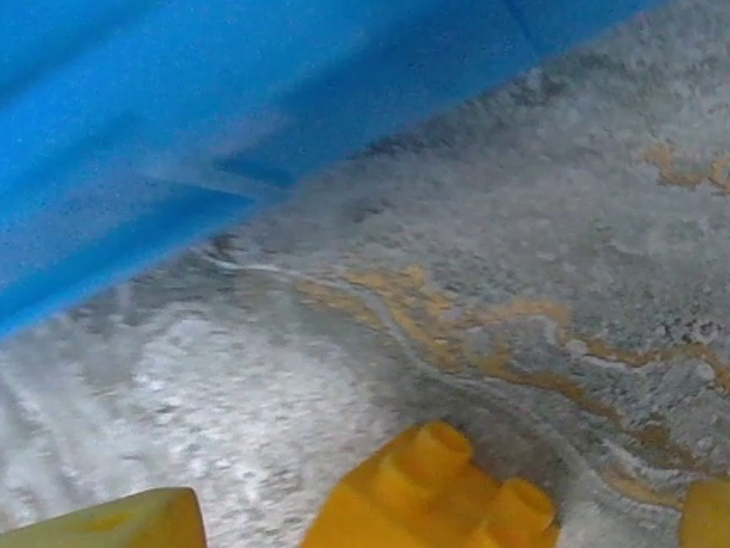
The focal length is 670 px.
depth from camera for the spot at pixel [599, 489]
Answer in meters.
0.108 m
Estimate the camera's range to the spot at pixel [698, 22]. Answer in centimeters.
9.8 cm
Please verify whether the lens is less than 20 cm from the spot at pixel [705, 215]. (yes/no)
yes
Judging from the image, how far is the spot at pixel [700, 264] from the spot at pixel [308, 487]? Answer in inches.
3.2 in
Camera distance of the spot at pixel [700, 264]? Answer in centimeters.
10.0 cm
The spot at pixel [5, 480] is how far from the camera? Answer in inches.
6.4 in
